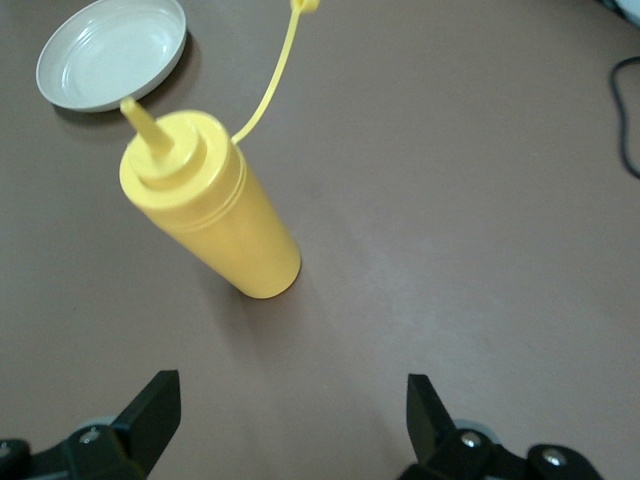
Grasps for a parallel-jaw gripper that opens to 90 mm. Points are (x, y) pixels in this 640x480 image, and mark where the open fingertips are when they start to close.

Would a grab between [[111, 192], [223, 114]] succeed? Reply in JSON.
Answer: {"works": true}

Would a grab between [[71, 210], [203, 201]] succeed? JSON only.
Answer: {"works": false, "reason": "slips"}

